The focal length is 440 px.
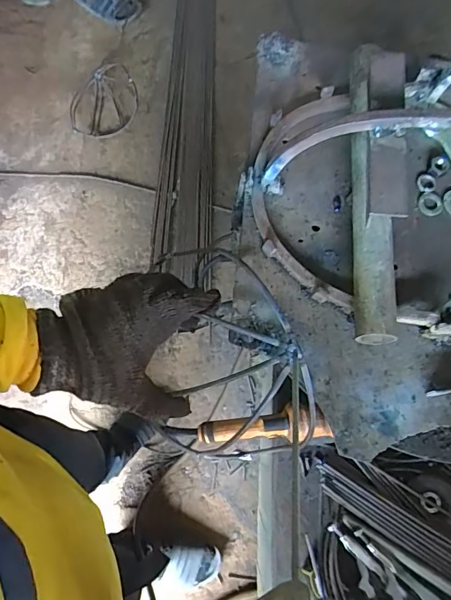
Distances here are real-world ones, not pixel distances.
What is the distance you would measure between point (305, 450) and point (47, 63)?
1.582m

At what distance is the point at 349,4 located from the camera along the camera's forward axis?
1484 millimetres

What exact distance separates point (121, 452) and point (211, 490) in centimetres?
26.2

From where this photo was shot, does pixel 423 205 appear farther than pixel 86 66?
No

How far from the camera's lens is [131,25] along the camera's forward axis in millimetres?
1570

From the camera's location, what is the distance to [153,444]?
3.807ft

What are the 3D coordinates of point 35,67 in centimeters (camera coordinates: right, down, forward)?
(-67.2, -82.3, 155.6)

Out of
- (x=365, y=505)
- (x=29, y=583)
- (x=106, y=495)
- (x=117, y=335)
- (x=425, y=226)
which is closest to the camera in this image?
(x=29, y=583)

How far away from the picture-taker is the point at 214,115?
1469 mm

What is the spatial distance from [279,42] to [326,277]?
265 mm

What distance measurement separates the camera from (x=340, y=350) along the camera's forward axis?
37.8cm

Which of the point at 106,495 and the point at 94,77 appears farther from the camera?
the point at 94,77

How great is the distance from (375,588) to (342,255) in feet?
1.549

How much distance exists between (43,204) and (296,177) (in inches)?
45.48

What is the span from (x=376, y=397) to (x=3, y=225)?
1.324m

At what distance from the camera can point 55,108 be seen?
1.532 m

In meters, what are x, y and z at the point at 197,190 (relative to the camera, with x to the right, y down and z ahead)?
(-0.087, -0.346, 1.394)

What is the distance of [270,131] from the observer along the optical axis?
1.409 ft

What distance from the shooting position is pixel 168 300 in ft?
1.202

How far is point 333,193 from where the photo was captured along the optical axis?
0.424 meters

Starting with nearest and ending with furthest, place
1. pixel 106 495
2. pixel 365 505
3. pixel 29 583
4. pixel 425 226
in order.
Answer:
pixel 29 583, pixel 425 226, pixel 365 505, pixel 106 495

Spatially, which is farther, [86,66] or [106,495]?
[86,66]

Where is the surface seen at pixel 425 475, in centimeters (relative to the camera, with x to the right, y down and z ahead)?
(29.2, 25.7, 64.2)
